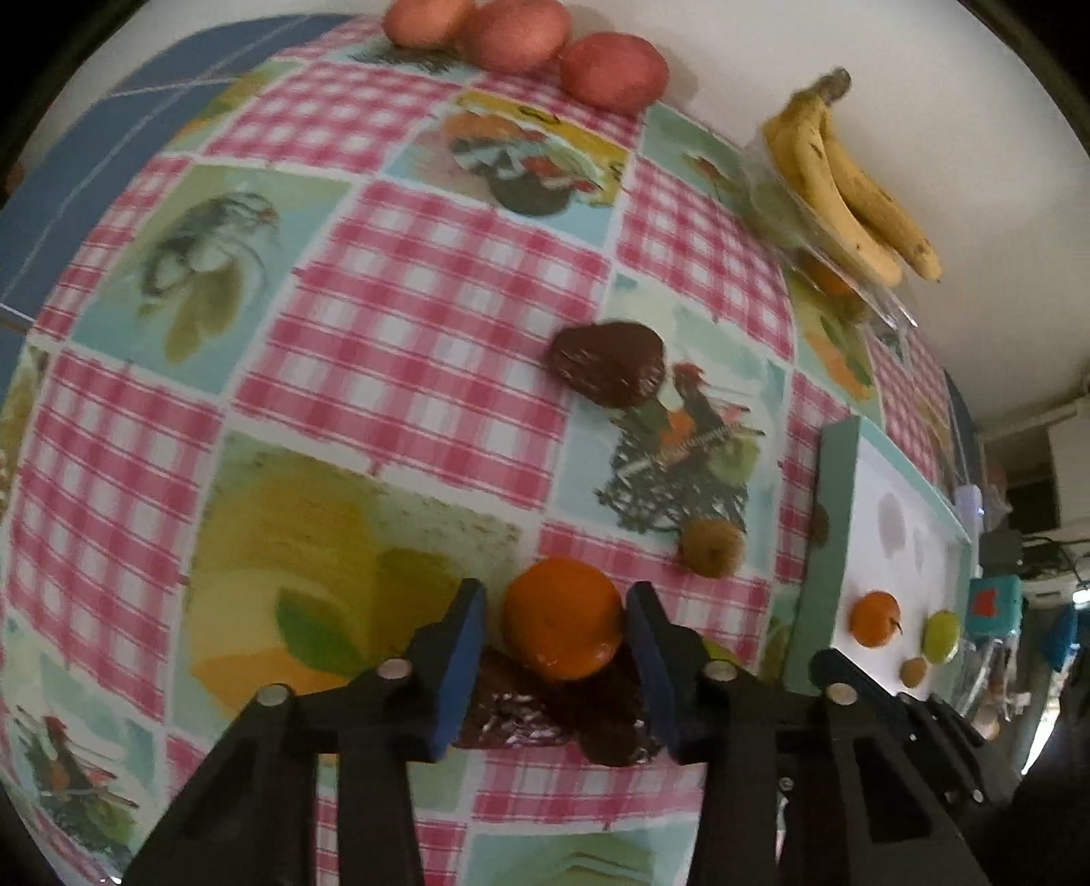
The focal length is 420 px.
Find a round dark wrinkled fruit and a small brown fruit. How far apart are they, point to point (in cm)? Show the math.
Round dark wrinkled fruit: pixel (611, 364), depth ≈ 14.5 cm
Small brown fruit: pixel (713, 546), depth ≈ 15.4 cm
Difference across the image ≈ 7.9 cm
Depth difference = 15.4 - 14.5 = 0.9 cm
Straight-line distance = √(difference across the image² + depth difference²) = √(7.9² + 0.9²) = 8.0 cm
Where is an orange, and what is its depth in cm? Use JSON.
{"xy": [562, 610], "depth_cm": 11.3}
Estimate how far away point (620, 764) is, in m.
0.12
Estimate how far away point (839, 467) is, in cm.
18.9
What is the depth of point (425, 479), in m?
0.14
